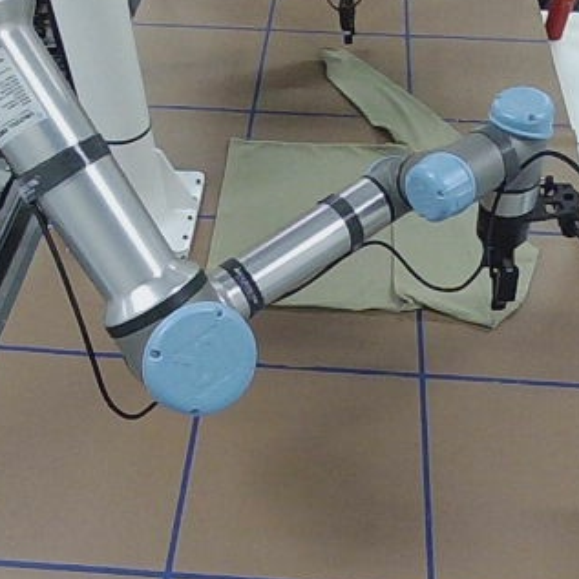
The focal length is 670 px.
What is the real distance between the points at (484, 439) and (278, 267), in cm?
52.4
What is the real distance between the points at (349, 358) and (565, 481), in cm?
42.8
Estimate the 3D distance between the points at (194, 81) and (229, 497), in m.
1.220
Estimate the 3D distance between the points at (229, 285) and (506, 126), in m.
0.379
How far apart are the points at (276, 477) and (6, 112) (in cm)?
69.7
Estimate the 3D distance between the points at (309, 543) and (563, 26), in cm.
191.8
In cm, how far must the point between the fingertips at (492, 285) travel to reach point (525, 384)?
24.8
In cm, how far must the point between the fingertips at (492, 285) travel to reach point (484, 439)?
26.7
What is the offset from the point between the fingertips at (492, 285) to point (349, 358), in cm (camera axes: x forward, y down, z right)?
19.6, 10.7, -20.9
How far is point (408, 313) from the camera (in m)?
1.318
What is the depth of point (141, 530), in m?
1.063
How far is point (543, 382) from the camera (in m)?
1.232
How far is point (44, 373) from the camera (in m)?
1.239
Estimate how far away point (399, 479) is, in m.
1.117
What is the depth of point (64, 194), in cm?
60.9
